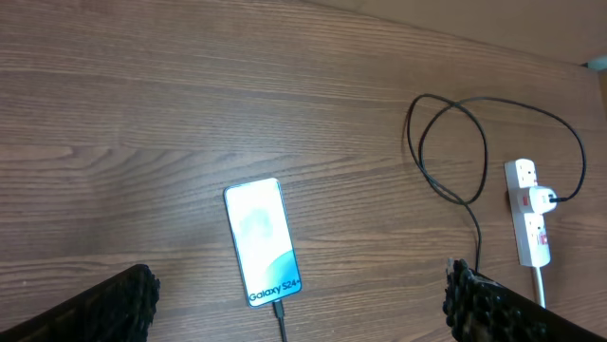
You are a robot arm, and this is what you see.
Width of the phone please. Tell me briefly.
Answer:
The width across the phone works out to 2.9 inches.
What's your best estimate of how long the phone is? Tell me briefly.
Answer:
The length of the phone is about 6.2 inches.
